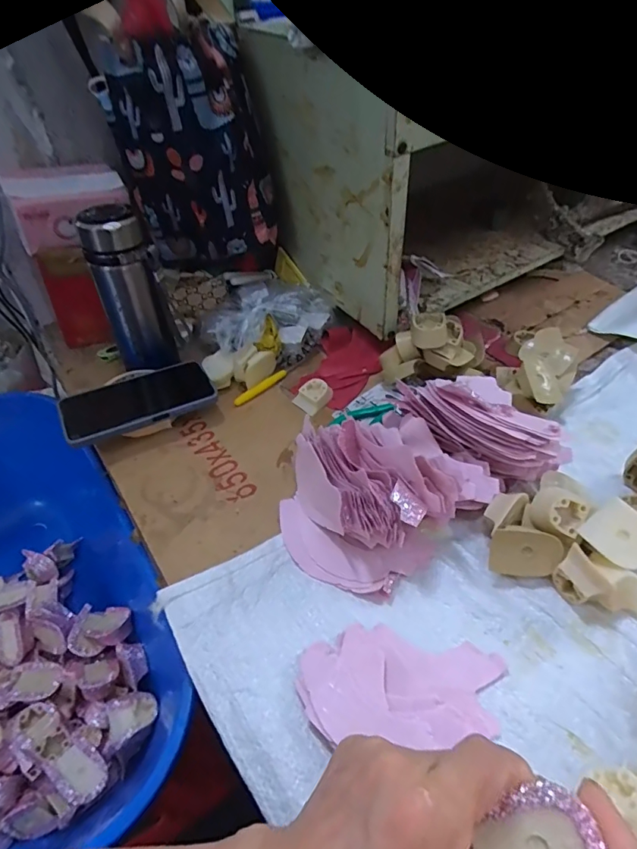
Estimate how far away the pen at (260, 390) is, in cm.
58.8
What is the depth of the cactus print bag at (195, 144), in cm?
57.1
